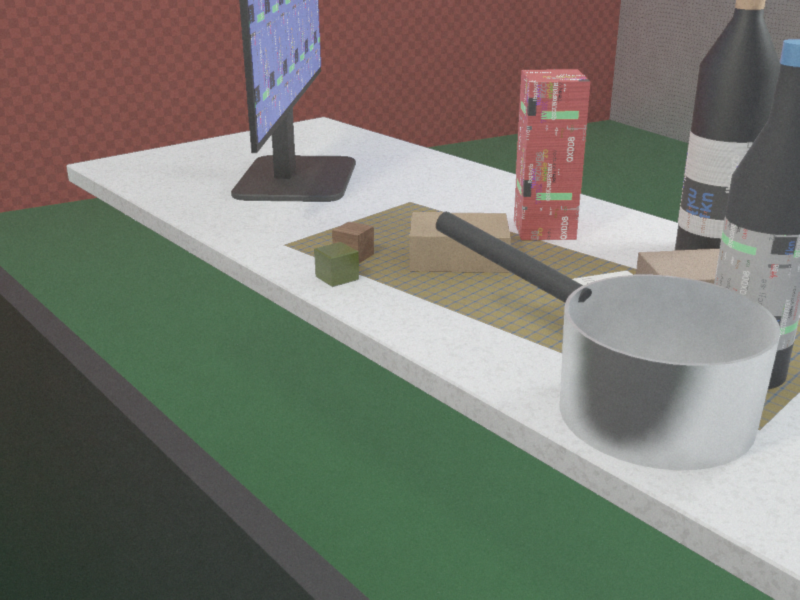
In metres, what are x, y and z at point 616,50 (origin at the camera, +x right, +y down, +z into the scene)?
(1.135, -1.308, 4.578)

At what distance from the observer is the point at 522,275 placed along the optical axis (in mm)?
804

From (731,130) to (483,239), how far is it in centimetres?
35.6

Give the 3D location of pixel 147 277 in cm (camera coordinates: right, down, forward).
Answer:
(-81.0, -7.2, 280.3)

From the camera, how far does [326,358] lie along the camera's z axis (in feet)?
7.57

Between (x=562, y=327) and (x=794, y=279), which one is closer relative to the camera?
(x=794, y=279)

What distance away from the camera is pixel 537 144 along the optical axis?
1.08 m

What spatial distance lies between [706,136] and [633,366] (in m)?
0.45

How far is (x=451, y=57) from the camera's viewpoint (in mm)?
4111

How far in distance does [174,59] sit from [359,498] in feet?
7.70

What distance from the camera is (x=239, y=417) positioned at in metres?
2.05

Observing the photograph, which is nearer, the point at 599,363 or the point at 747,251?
the point at 599,363

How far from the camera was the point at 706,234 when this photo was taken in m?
1.04

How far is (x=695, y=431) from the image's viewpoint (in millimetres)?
668

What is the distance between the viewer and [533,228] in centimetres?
113.2

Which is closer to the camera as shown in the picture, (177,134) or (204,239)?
(204,239)

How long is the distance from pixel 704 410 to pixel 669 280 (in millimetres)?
167
